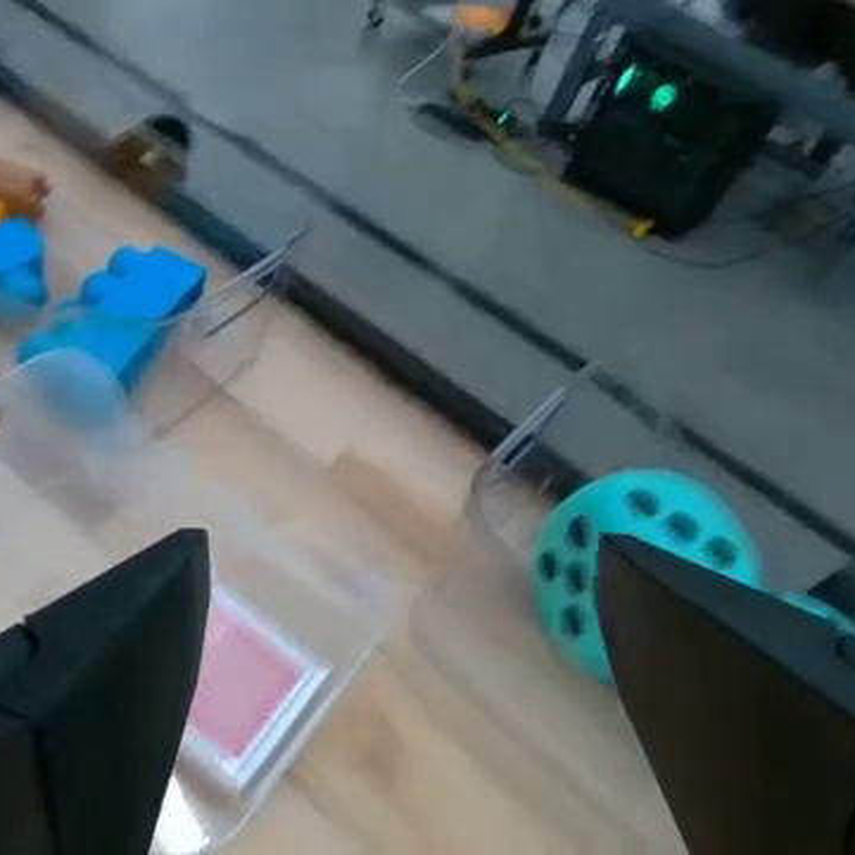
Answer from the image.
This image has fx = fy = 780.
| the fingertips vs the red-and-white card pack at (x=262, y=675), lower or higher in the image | higher |
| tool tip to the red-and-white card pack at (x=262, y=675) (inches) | 10.9 |
